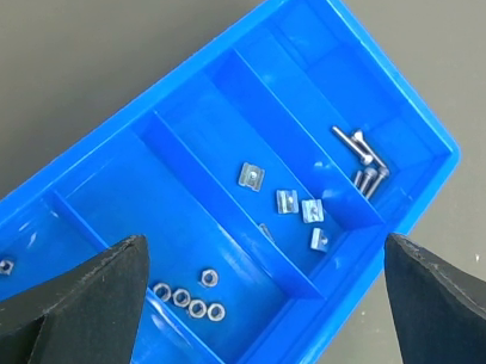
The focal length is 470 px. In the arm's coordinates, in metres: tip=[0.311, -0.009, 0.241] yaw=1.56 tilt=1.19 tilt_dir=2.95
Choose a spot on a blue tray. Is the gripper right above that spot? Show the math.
Blue tray: at (296, 71)
Spot straight below the gripper: (145, 289)
Gap right in the picture ≈ 0.121 m
Gap up in the picture ≈ 0.201 m
Picture right, in the arm's axes = (cos(yaw), sin(yaw)) = (cos(1.56), sin(1.56)) = (0.011, 1.000)
Picture up, in the arm's axes = (-sin(yaw), cos(yaw)) = (-1.000, 0.011)
Move = gap right * picture right + gap up * picture up = 0.121 * (0.011, 1.000) + 0.201 * (-1.000, 0.011) = (-0.200, 0.123) m
New position = tip + move = (0.311, -0.009) + (-0.200, 0.123) = (0.111, 0.114) m
Distance to move = sqrt((-0.200)^2 + 0.123^2) = 0.235 m
Lined up (within 0.02 m)? 0.235 >= 0.02, so no
